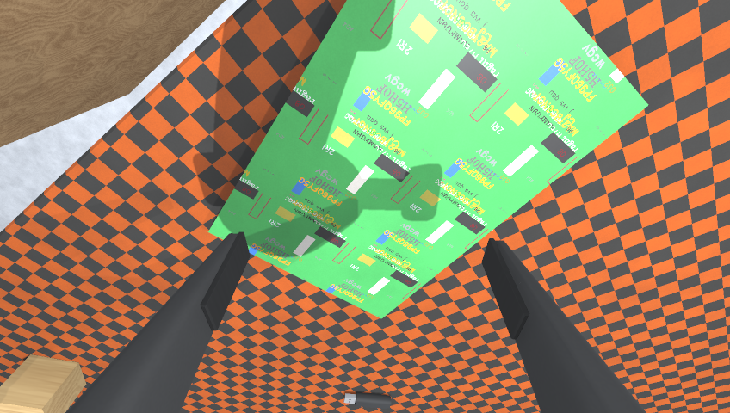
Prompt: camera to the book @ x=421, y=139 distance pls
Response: 17.4 centimetres

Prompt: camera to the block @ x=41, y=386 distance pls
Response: 30.6 centimetres

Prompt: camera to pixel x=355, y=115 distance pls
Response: 16.7 centimetres

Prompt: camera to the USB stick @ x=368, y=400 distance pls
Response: 34.5 centimetres

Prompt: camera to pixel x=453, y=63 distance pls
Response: 15.2 centimetres

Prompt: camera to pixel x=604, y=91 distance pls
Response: 15.8 centimetres

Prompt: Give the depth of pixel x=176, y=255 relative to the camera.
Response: 24.3 centimetres

